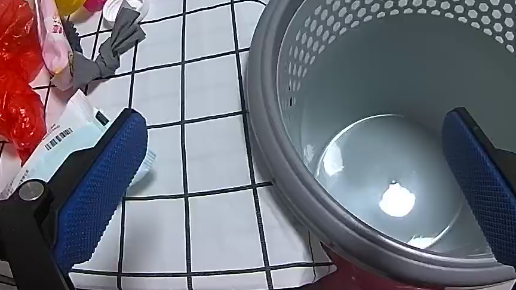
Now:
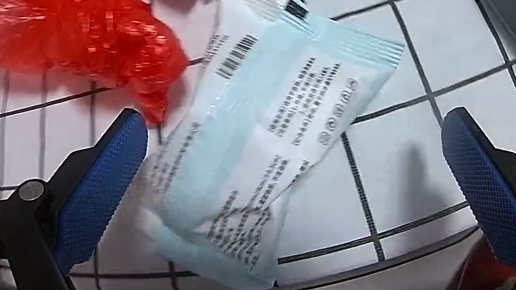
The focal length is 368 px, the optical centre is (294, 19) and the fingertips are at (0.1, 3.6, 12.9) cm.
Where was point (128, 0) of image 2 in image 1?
[21, 88]
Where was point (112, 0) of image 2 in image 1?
[8, 88]
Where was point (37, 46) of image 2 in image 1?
out of view
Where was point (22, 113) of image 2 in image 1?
out of view
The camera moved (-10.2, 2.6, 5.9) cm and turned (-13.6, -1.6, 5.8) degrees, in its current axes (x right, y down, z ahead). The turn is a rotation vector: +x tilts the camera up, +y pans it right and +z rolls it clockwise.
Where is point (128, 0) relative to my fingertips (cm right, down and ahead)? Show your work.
Same point in image 1: (21, 88)
Lens distortion: too large to triangulate
Depth by eye ≈ 14.0 cm
Right of the camera ≈ -6.8 cm
Down from the camera ≈ -0.8 cm
From the fingertips = (right, down, depth) - fingertips = (-6.8, -0.8, 14.0) - (0.1, 3.6, 12.9) = (-6.9, -4.4, 1.1) cm
Is that point where the fingertips would close? no
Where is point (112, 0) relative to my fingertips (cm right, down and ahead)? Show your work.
Same point in image 1: (8, 88)
Lens distortion: too large to triangulate
Depth by eye ≈ 13.5 cm
Right of the camera ≈ -7.3 cm
Down from the camera ≈ -0.8 cm
From the fingertips = (right, down, depth) - fingertips = (-7.3, -0.8, 13.5) - (0.1, 3.6, 12.9) = (-7.4, -4.4, 0.6) cm
Is that point where the fingertips would close? no
